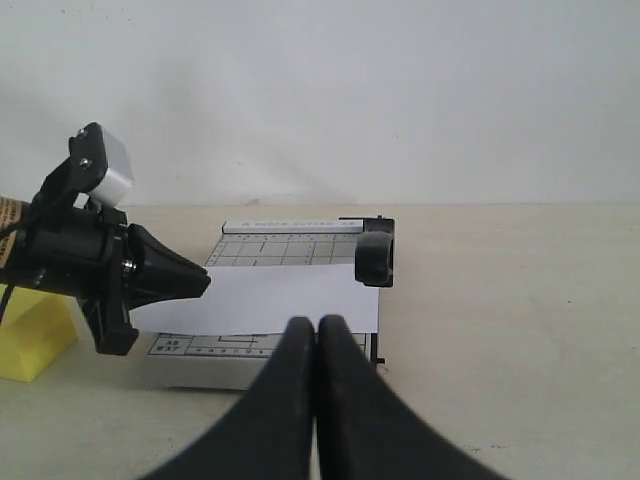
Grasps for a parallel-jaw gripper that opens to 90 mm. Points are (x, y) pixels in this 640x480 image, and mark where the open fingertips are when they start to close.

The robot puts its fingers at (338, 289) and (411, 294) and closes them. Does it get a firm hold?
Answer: Yes

